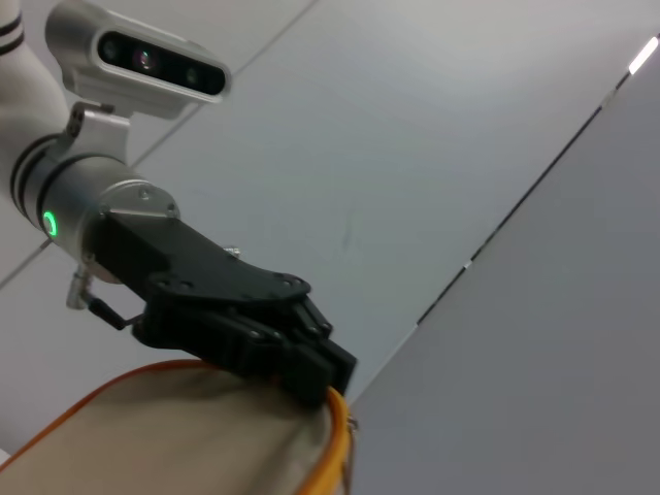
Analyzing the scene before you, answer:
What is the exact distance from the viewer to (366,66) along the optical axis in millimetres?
789

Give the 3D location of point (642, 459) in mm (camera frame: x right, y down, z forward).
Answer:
(333, 229, 686)

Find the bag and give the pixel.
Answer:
(155, 443)

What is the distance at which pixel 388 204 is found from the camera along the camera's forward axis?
0.826 metres

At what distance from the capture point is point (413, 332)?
869 millimetres

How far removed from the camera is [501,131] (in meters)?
0.898

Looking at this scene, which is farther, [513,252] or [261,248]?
[513,252]

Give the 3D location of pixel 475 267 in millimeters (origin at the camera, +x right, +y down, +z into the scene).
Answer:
(199, 27, 894)

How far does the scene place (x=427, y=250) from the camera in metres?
0.863

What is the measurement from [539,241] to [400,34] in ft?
1.124

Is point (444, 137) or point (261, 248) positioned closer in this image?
point (261, 248)

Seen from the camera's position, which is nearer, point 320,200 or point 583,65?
point 320,200

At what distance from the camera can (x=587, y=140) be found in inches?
37.06

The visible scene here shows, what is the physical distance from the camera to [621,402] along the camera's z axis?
0.728 metres

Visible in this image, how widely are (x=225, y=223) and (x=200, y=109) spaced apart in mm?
131

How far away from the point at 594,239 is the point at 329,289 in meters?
0.368

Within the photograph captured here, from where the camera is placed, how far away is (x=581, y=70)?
0.953 metres

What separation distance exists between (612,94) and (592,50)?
0.075 meters
